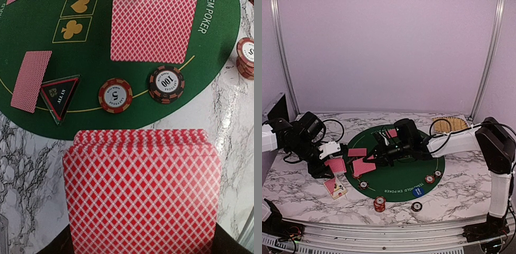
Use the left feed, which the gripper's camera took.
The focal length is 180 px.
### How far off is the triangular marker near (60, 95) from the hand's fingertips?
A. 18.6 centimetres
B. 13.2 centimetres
A

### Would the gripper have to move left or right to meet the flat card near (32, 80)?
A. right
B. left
B

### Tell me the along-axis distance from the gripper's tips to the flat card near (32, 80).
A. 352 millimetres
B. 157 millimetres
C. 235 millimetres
B

